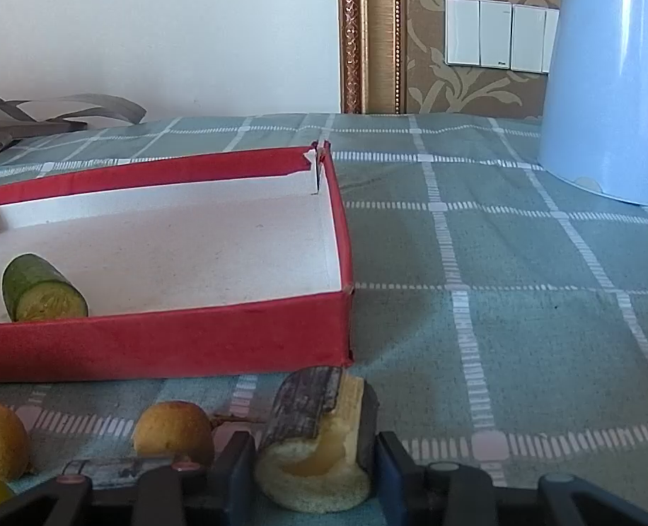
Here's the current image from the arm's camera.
What's the distance from my viewpoint to the spot at pixel column 14, row 479?
The spot at pixel column 14, row 479 is at a depth of 14.9 centimetres.
Estimate depth: the spot at pixel column 84, row 519.
Relative to the camera, the spot at pixel column 84, row 519 sits at a depth of 7.3 centimetres.
Give the depth of the spot at pixel column 78, row 237 relative to the camera.
The camera sees the spot at pixel column 78, row 237 at a depth of 32.1 centimetres.
Please tell me the depth of the spot at pixel column 43, row 23 as seen from the camera.
In camera coordinates, the spot at pixel column 43, row 23 has a depth of 70.8 centimetres.
hey which is further back, the spot at pixel column 257, row 131 or the spot at pixel column 355, row 263
For the spot at pixel column 257, row 131 versus the spot at pixel column 355, row 263, the deeper object is the spot at pixel column 257, row 131.
Please report the distance between the lens and the spot at pixel column 387, row 20.
Seen from the camera, the spot at pixel column 387, row 20 lies at a depth of 61.2 centimetres.
I need the actual distance from the spot at pixel column 78, row 237 to the spot at pixel column 257, row 131, not the on-screen one.
The 3D distance between the spot at pixel column 78, row 237 and the spot at pixel column 257, row 131 comes to 26.6 centimetres.
